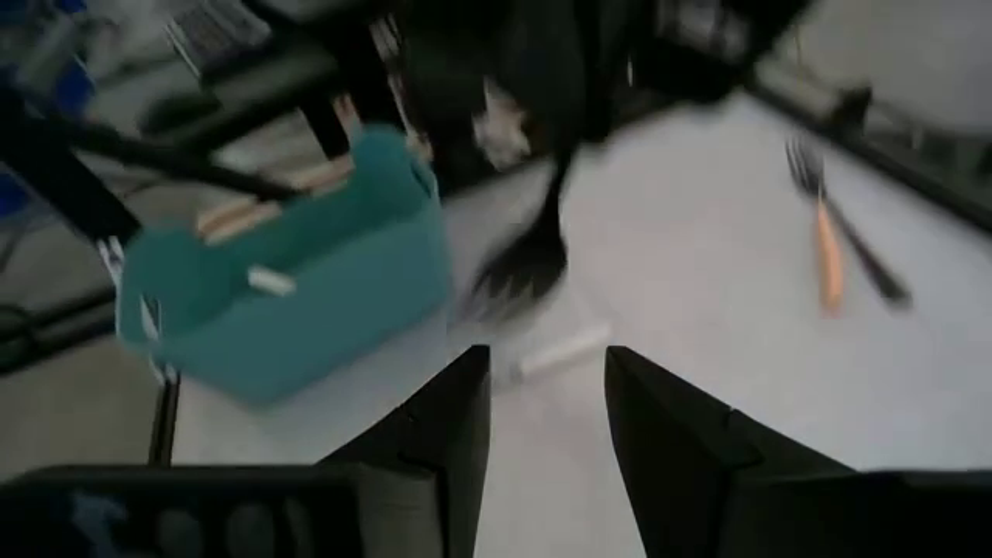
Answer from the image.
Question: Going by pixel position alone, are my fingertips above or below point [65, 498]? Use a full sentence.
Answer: The fingertips appear above point [65, 498] in the image.

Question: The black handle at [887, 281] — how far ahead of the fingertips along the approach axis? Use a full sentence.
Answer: Looking down the gripper's axis, the fingertips are behind the black handle at [887, 281] by 11.7 in.

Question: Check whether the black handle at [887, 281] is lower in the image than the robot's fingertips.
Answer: No.

